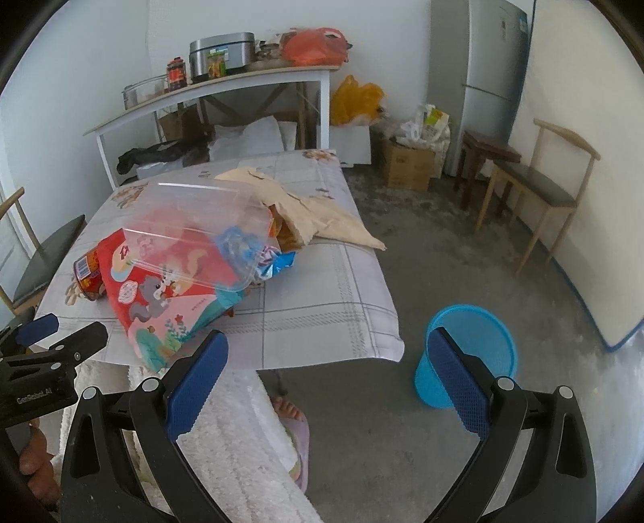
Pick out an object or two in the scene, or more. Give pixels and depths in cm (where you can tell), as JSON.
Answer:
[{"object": "blue trash basket", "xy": [488, 338], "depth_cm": 55.2}, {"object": "bag", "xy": [161, 290], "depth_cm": 20.6}, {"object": "can", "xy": [87, 274]}, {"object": "fridge", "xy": [479, 81], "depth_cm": 110.1}, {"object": "crumpled blue wrapper", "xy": [274, 262], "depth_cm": 25.0}, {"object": "container", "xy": [201, 225], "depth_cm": 24.8}]

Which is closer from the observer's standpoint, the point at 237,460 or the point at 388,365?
the point at 237,460

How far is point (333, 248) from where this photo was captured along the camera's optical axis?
12.59 inches

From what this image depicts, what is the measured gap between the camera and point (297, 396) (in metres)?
0.621

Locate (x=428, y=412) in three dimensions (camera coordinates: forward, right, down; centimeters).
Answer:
(57.3, 27.6, 41.7)

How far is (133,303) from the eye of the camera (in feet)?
0.638

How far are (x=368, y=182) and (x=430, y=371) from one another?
128.9 cm

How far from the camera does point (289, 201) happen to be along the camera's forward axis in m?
0.308

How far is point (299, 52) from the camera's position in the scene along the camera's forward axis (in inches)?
29.77

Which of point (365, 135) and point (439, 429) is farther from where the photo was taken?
point (365, 135)

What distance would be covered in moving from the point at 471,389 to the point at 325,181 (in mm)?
468

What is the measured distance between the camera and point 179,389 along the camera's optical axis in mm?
62

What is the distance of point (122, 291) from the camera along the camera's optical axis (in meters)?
0.198

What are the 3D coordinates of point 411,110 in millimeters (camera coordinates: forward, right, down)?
(1809, 724, -1371)

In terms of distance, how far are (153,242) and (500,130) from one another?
205.8 cm

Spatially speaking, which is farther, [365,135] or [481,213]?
[365,135]

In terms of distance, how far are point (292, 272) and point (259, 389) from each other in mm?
200

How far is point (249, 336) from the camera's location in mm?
225
